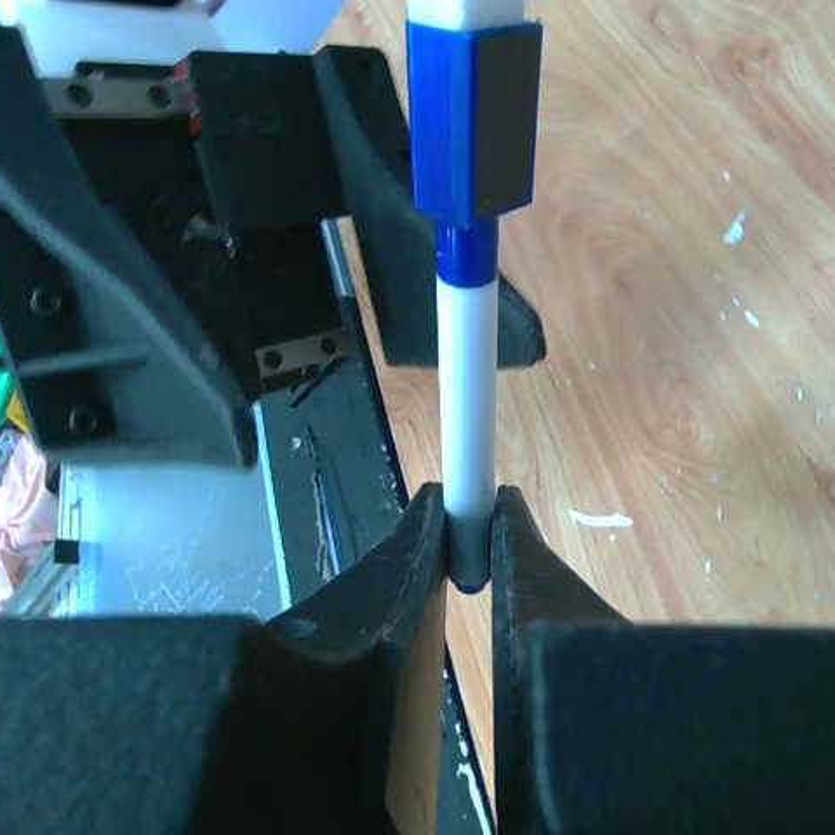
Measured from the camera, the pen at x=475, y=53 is 0.077 meters away.
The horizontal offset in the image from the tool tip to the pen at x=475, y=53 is 0.003 meters right.
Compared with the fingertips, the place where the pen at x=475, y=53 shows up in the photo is higher.
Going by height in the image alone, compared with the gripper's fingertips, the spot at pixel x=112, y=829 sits lower.
